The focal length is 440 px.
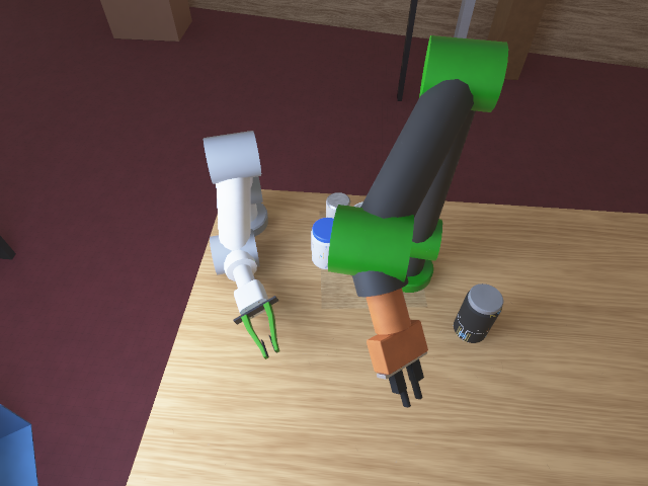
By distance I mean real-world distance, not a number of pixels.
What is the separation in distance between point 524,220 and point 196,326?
3.209 feet

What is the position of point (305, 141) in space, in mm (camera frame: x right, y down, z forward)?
(-111, -605, 2592)

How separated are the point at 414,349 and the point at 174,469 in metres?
0.557

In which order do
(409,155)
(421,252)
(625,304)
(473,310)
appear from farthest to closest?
(625,304), (421,252), (473,310), (409,155)

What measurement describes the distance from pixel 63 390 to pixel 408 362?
1.509 meters

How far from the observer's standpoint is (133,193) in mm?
2296

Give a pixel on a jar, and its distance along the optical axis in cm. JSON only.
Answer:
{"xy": [478, 313], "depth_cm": 94.7}

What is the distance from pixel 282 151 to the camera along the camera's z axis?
2530 millimetres

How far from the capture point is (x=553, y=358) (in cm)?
101.6

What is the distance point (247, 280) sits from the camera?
41.14 inches

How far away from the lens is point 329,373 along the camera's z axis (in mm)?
991

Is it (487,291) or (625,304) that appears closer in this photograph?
(487,291)

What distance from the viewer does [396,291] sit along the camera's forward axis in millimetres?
632

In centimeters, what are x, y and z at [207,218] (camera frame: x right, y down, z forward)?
(-58.7, -12.4, 218.6)

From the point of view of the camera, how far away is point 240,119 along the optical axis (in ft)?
8.949

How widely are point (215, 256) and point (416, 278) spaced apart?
513mm

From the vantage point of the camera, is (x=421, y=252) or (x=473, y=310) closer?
(x=473, y=310)

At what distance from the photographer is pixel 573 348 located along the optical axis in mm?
1032
